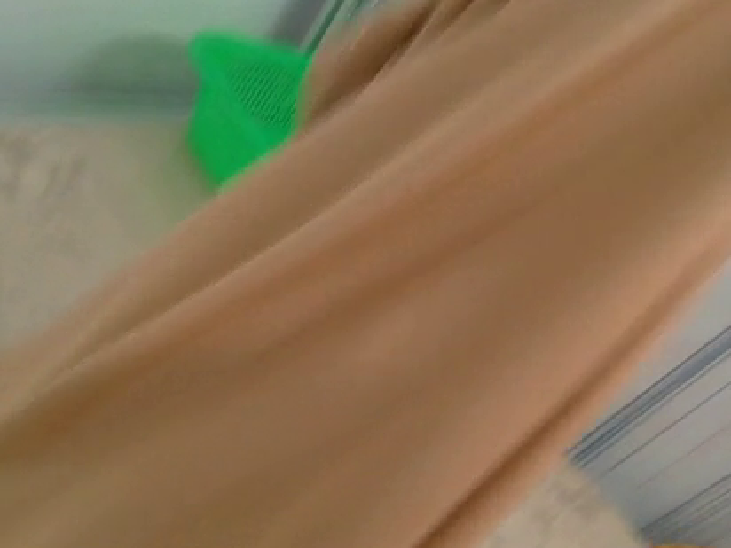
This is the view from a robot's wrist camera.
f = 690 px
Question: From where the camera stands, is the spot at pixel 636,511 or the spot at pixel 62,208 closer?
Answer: the spot at pixel 62,208

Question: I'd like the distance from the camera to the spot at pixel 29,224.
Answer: 0.515 m

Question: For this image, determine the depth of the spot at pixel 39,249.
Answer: 0.504 m

